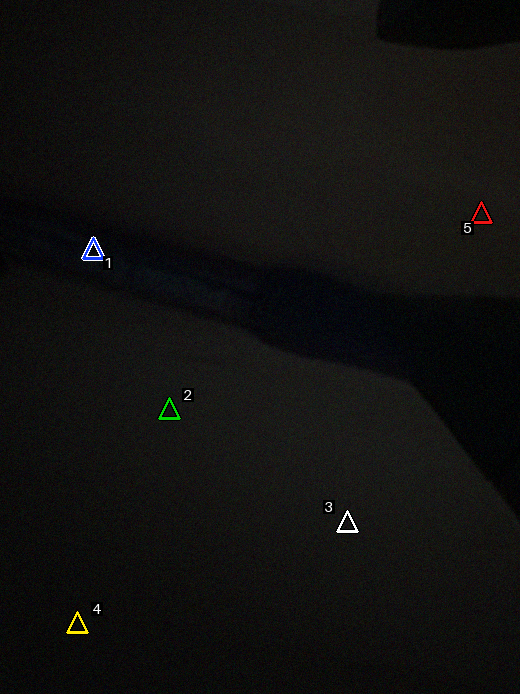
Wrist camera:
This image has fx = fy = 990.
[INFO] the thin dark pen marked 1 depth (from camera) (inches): 5.2
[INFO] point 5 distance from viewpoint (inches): 5.0
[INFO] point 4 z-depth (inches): 5.8
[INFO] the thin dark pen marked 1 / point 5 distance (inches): 2.0
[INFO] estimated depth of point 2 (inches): 5.5
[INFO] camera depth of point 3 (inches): 5.5
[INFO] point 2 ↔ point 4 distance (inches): 1.4
